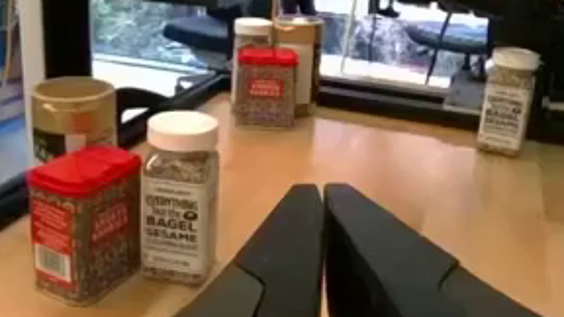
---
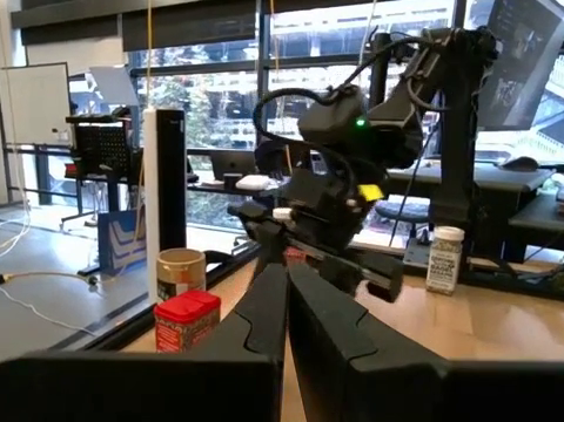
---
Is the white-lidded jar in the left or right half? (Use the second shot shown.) right
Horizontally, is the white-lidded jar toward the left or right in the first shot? left
